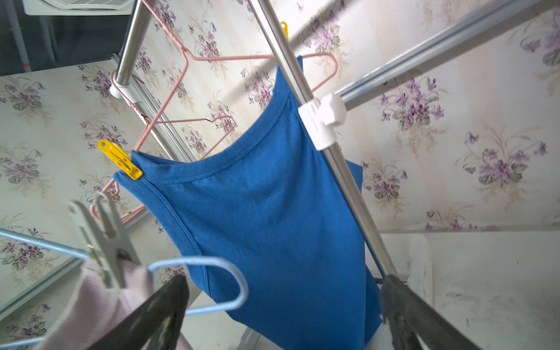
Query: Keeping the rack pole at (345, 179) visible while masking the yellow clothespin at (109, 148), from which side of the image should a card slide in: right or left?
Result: Left.
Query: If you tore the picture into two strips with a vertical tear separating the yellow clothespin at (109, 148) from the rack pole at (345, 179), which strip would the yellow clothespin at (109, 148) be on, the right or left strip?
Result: Left.
